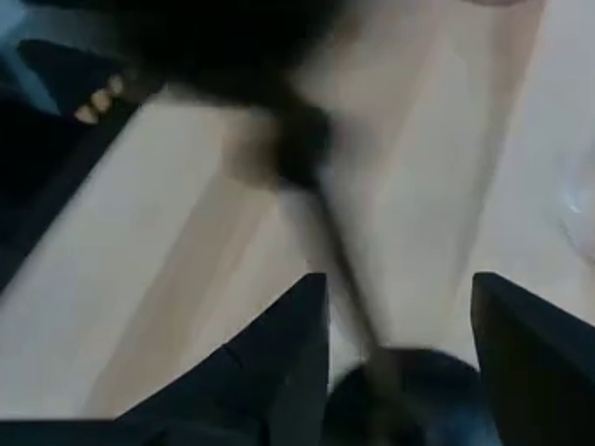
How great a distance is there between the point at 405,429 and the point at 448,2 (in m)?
0.238

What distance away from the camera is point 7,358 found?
0.817 ft

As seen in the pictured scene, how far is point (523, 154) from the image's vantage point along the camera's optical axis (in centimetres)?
24.8

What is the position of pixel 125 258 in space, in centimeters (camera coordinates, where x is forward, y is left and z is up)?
(26.4, 7.6, -1.6)

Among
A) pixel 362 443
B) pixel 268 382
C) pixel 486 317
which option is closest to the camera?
pixel 268 382

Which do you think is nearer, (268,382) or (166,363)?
(268,382)

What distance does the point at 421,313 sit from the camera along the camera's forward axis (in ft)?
0.716

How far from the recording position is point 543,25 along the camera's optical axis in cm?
28.9

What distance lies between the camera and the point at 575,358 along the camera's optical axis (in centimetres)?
6.8

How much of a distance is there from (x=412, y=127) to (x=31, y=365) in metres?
0.196

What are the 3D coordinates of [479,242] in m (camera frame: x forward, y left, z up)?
(0.229, -0.076, -0.008)

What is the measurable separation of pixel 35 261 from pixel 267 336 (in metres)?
0.227

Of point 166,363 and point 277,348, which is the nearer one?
point 277,348

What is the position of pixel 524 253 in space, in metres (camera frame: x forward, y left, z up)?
(0.222, -0.092, -0.012)

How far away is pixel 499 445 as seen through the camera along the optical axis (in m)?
0.181

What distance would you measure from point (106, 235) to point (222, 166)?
62 millimetres

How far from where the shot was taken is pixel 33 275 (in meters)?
0.270

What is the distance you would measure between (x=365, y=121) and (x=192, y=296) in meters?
0.117

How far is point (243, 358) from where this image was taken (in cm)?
7.2

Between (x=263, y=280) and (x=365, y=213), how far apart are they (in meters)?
0.053

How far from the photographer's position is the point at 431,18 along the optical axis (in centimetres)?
31.1

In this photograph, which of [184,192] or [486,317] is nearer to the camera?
[486,317]

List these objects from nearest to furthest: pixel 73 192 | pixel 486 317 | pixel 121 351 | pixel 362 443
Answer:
pixel 486 317, pixel 362 443, pixel 121 351, pixel 73 192
